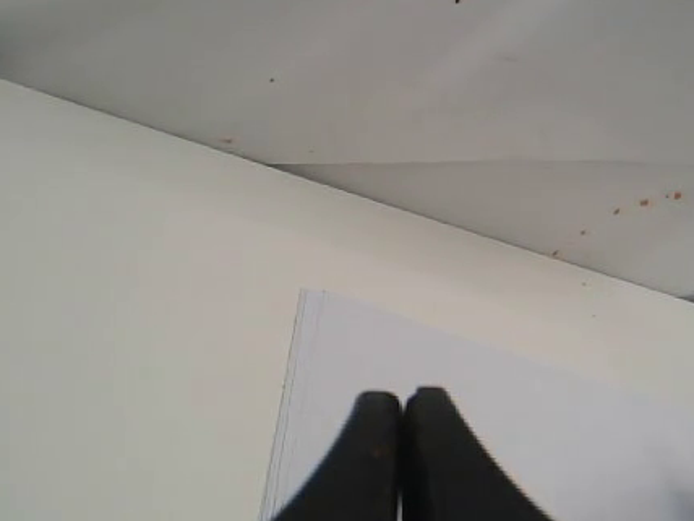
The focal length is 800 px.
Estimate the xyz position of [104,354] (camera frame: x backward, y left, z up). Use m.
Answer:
(-0.435, 0.128, -0.050)

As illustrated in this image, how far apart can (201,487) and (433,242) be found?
1.162 feet

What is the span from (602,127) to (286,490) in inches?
16.37

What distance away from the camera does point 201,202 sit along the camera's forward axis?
599 mm

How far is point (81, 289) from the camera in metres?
0.47

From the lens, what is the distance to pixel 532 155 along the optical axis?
2.205ft

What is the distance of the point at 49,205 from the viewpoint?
527 mm

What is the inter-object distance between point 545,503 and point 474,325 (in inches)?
6.51

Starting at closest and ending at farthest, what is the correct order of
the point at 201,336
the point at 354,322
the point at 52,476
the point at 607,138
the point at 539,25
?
the point at 52,476, the point at 201,336, the point at 354,322, the point at 539,25, the point at 607,138

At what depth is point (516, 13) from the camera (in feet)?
1.94

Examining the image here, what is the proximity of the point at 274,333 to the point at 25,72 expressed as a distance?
0.31 meters

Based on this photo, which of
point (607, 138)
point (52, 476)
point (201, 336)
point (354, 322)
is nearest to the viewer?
point (52, 476)

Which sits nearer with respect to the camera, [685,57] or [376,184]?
[685,57]

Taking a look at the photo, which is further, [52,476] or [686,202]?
[686,202]

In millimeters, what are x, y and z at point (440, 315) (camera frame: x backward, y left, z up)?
(-585, -69, -41)

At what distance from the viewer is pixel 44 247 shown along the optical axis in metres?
0.49

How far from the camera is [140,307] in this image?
1.561 ft

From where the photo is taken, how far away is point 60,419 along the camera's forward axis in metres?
0.39

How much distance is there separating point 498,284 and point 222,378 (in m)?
0.29

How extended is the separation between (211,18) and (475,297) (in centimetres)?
29.1

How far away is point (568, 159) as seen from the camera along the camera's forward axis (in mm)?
674

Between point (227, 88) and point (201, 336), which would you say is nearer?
point (201, 336)

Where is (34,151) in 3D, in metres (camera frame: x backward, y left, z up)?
(-0.574, 0.216, 0.075)
